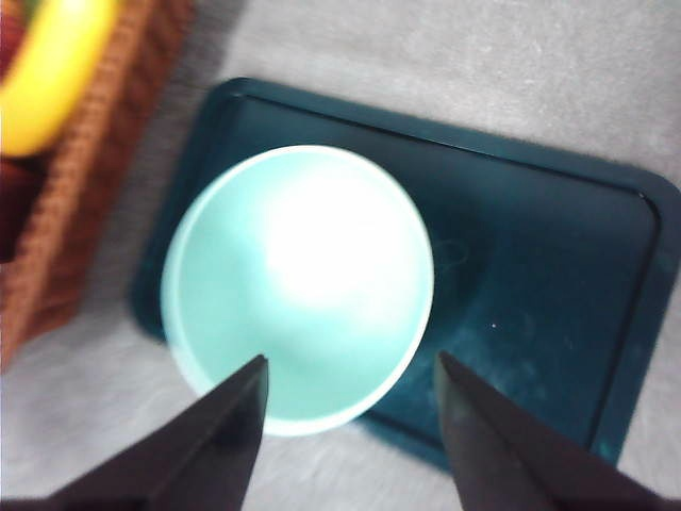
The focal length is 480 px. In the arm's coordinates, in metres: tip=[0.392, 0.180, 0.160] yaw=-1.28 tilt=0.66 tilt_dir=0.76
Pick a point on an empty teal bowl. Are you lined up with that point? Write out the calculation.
Empty teal bowl: at (299, 281)
Where the gripper would land, going straight down: (407, 365)
Offset right in the image ≈ -0.067 m
Offset up in the image ≈ 0.042 m
Image right, in the arm's axes = (cos(yaw), sin(yaw)) = (cos(-1.28), sin(-1.28)) = (0.287, -0.958)
Image up, in the arm's axes = (-sin(yaw), cos(yaw)) = (0.958, 0.287)
Move = offset right × image right + offset up × image up = -0.067 × (0.287, -0.958) + 0.042 × (0.958, 0.287) = (0.021, 0.076) m
Goal = tip + move = (0.392, 0.180) + (0.021, 0.076) = (0.413, 0.256) m
Distance to move = √(0.021² + 0.076²) = 0.079 m
Lined up (within 0.02 m)? 0.079 ≥ 0.02, so no
